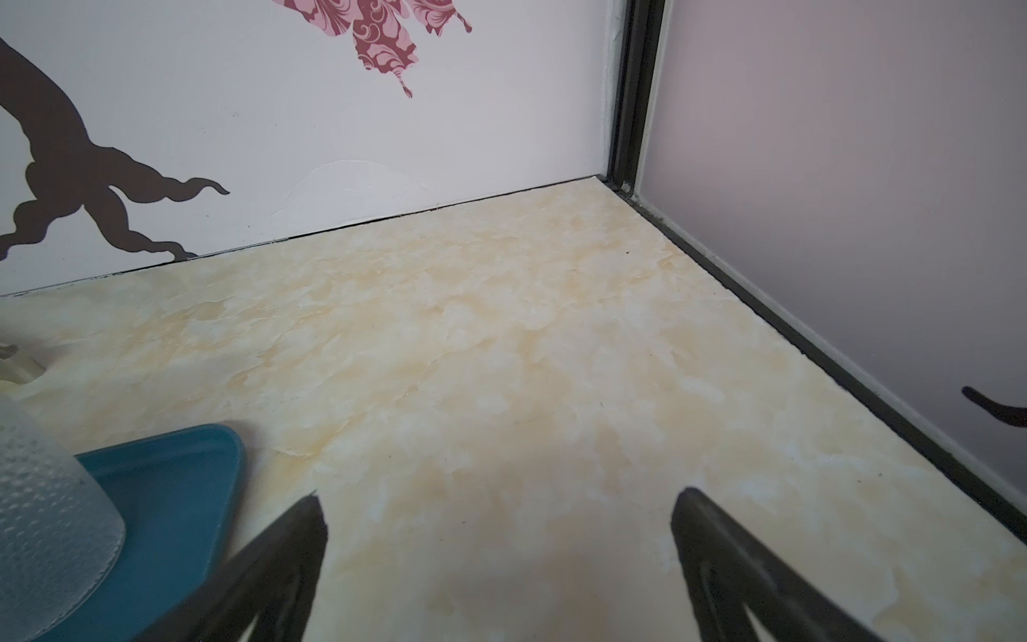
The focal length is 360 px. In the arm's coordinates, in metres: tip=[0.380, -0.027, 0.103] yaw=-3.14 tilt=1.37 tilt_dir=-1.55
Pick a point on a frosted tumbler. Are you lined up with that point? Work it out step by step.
Frosted tumbler: at (73, 516)
Where the gripper would land if it went straight down: (516, 615)
Error right in the picture ≈ -0.191 m
Error up in the picture ≈ 0.028 m
Picture right, in the arm's axes = (cos(yaw), sin(yaw)) = (cos(-3.14), sin(-3.14)) = (-1.000, -0.002)
Picture up, in the arm's axes = (-sin(yaw), cos(yaw)) = (0.002, -1.000)
Move = error right × picture right + error up × picture up = -0.191 × (-1.000, -0.002) + 0.028 × (0.002, -1.000) = (0.191, -0.028) m
New position = tip + move = (0.380, -0.027) + (0.191, -0.028) = (0.571, -0.055) m
Length of the move = √(0.191² + (-0.028)²) = 0.193 m
Lined up (within 0.02 m)? 0.193 ≥ 0.02, so no
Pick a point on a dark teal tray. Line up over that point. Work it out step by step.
Dark teal tray: at (169, 478)
Where the gripper would land if it went straight down: (516, 615)
Error right in the picture ≈ -0.193 m
Error up in the picture ≈ 0.061 m
Picture right, in the arm's axes = (cos(yaw), sin(yaw)) = (cos(-3.14), sin(-3.14)) = (-1.000, -0.002)
Picture up, in the arm's axes = (-sin(yaw), cos(yaw)) = (0.002, -1.000)
Move = error right × picture right + error up × picture up = -0.193 × (-1.000, -0.002) + 0.061 × (0.002, -1.000) = (0.193, -0.061) m
New position = tip + move = (0.380, -0.027) + (0.193, -0.061) = (0.573, -0.088) m
Length of the move = √(0.193² + (-0.061)²) = 0.202 m
Lined up to begin with (within 0.02 m)? 0.202 ≥ 0.02, so no
